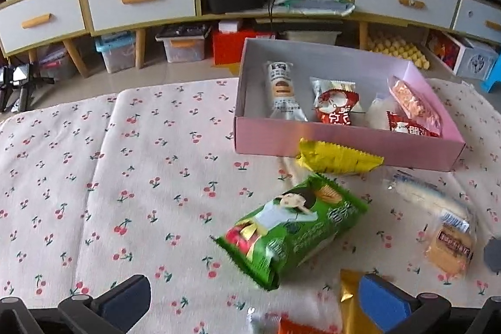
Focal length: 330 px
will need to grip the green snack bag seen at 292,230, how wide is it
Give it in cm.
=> The green snack bag seen at 292,230: about 4.9 cm.
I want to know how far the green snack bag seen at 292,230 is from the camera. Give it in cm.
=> The depth is 21.4 cm.
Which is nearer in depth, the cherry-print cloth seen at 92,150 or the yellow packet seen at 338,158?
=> That would be the yellow packet.
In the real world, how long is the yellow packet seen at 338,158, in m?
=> 0.064 m end to end.
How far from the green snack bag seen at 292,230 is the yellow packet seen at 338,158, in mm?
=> Approximately 71 mm.
